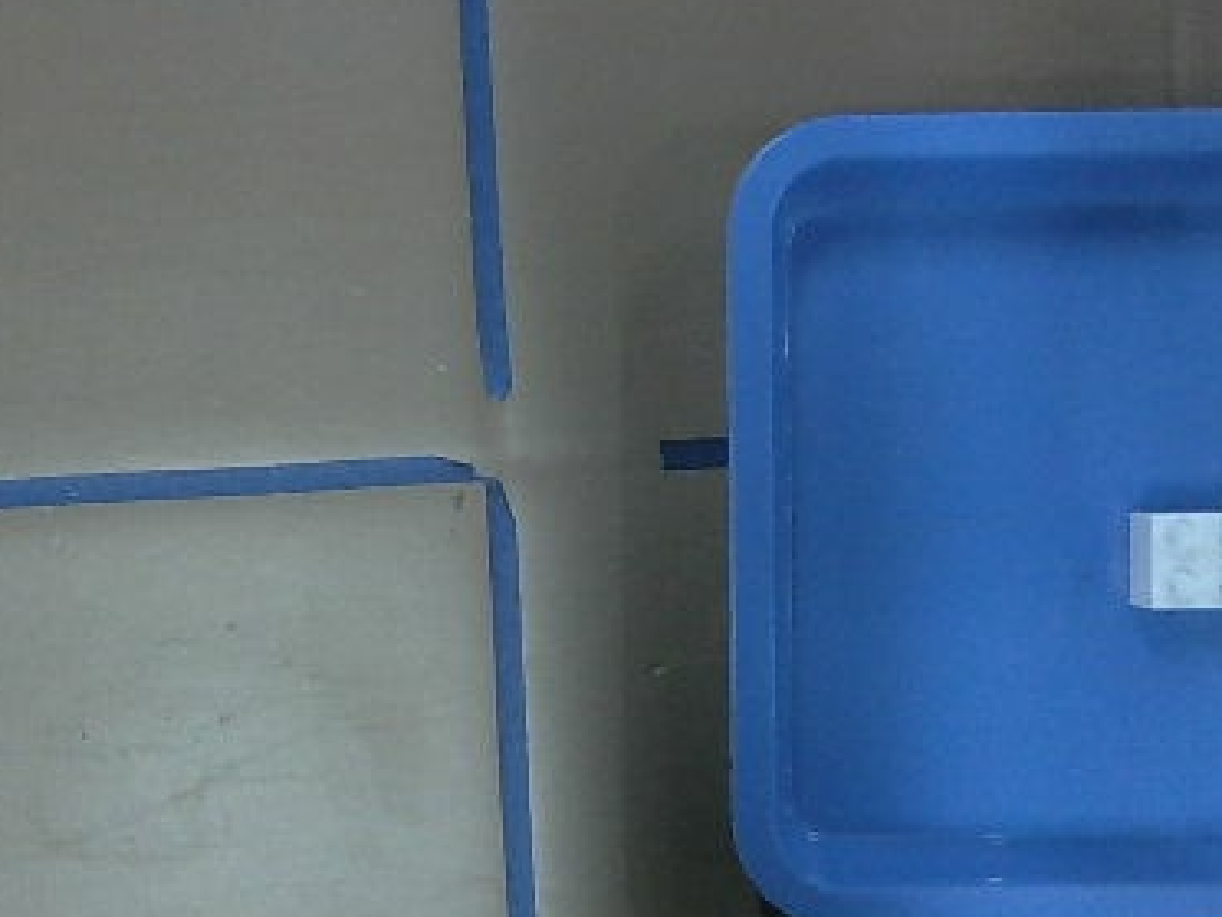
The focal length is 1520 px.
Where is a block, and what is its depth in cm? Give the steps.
Position in the image: (1184, 557)
Opposite edges: (1189, 514), (1189, 606)
Apparent span = 606 - 514 = 92 px
True span ≈ 3.1 cm
Depth = focal length * true span / apparent span = 1520 * 3.1 / 92 = 51.2 cm
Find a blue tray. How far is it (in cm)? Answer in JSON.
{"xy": [1023, 327], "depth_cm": 52.3}
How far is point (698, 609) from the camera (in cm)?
53.0
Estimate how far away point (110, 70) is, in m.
0.528
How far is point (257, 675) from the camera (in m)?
0.534
